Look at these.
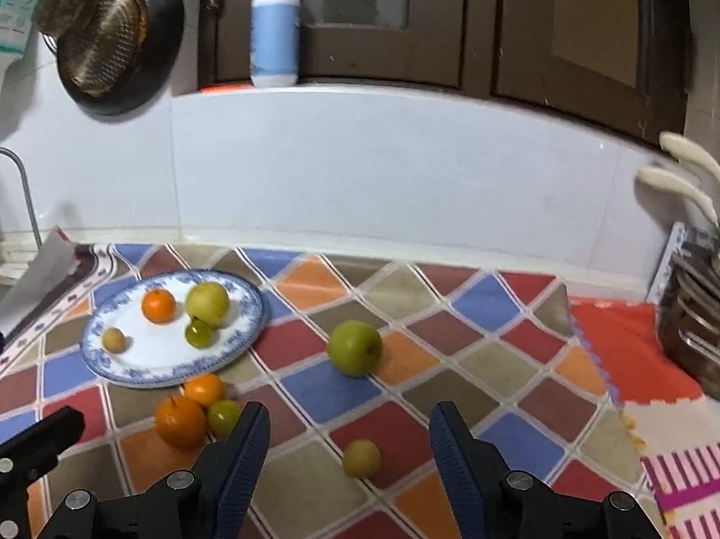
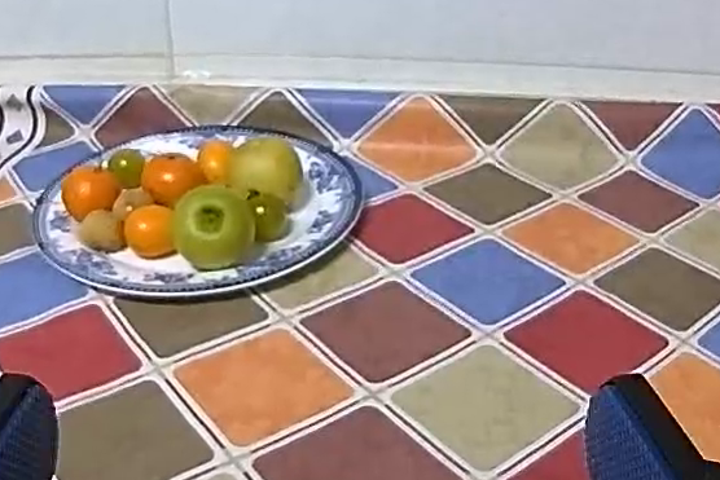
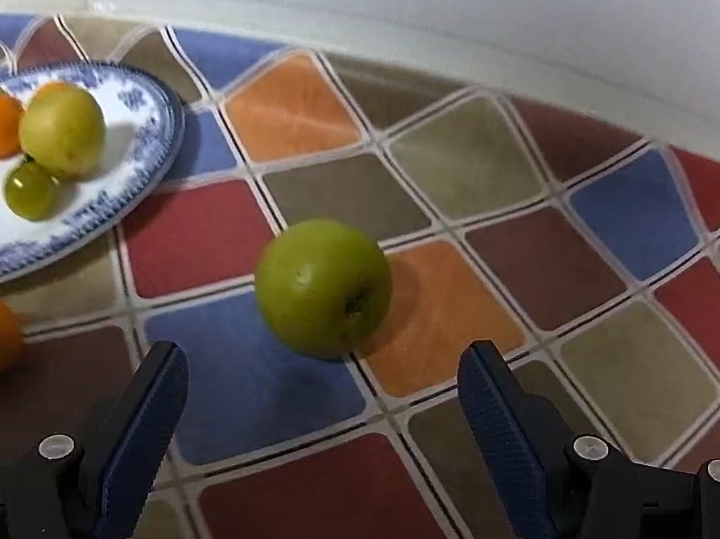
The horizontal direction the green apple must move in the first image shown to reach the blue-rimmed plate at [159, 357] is left.
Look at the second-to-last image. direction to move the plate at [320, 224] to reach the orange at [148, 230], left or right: left
